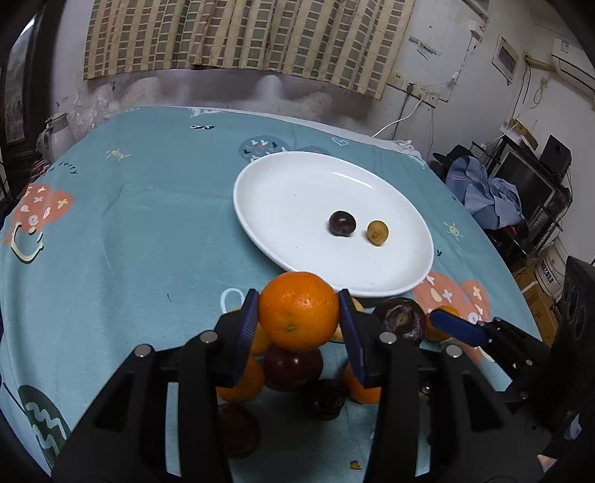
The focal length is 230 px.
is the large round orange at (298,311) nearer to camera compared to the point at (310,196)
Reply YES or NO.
YES
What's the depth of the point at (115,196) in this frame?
8.5 inches
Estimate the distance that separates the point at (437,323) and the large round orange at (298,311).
5.7 inches
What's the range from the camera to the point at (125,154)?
11.0 inches
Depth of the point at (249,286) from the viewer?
7.6 inches
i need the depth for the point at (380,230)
10.1 inches
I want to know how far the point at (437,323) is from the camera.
6.4 inches
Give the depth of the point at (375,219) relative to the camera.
12.2 inches
